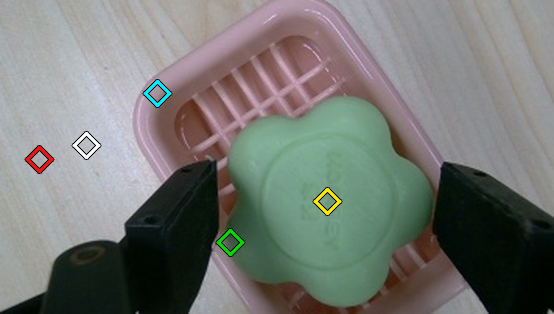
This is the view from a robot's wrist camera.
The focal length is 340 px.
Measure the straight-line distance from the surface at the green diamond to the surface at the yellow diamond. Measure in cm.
roughly 3.0cm
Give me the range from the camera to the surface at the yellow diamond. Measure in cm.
roughly 9.6cm
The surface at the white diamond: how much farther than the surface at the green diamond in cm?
roughly 5.7cm
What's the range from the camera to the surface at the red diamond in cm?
roughly 15.3cm
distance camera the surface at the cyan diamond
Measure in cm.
roughly 11.9cm
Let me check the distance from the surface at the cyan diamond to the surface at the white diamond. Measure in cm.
roughly 5.7cm
